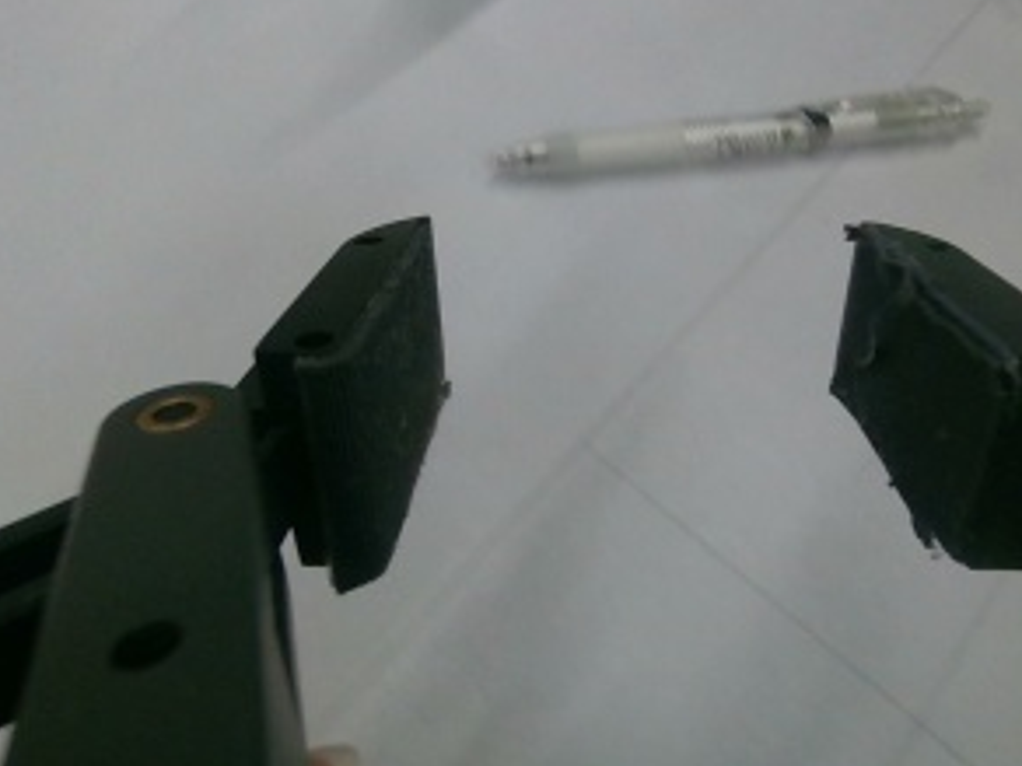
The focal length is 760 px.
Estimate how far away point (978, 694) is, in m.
0.16
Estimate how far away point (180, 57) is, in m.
0.22
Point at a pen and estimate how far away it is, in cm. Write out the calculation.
Pixel: (922, 113)
Opposite edges: (494, 161), (985, 107)
Apparent size = sqrt((985 - 494)^2 + (161 - 107)^2) = 494 px
Physical size: about 14.7 cm
Distance from the camera = focal length * physical size / apparent size = 760 * 14.7 / 494 = 22.6 cm
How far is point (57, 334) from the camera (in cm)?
18.2
